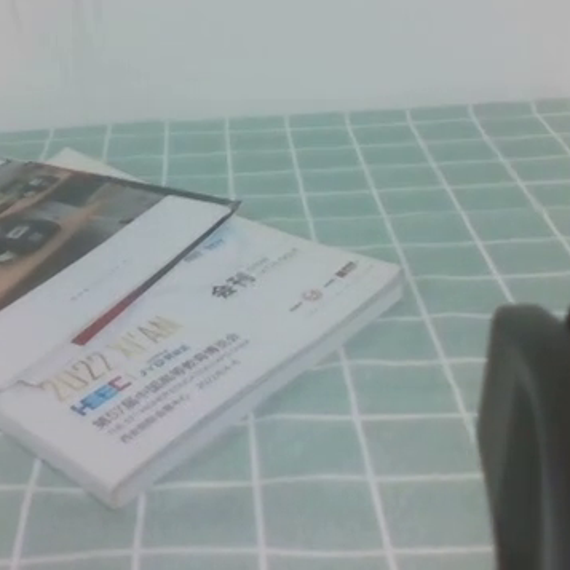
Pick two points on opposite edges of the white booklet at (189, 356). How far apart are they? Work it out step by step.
Actual span ≈ 22.1 cm
Opposite edges: (9, 434), (396, 267)
Span in pixels = √((396 − 9)² + (434 − 267)²) = 421 px
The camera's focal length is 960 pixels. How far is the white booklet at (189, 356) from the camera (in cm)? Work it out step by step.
Distance = focal length × actual span / span in pixels = 960 × 22.1 / 421 = 50.4 cm
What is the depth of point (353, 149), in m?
0.716
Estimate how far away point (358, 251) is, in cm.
57.6
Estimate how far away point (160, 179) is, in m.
0.697
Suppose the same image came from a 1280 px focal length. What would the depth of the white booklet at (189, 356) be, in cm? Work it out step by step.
Distance = focal length × actual span / span in pixels = 1280 × 22.1 / 421 = 67.2 cm
